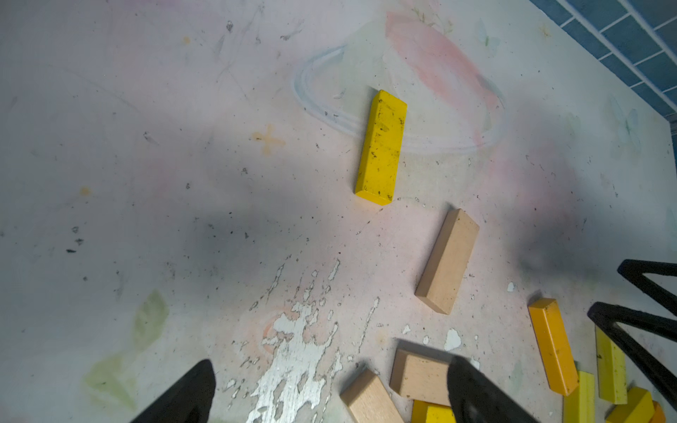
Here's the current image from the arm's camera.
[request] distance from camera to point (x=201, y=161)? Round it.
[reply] about 0.16 m
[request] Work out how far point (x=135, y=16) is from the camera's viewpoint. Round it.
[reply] about 0.16 m
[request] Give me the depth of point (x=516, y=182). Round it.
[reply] about 0.29 m
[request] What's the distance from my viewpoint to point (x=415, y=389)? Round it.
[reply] about 0.19 m
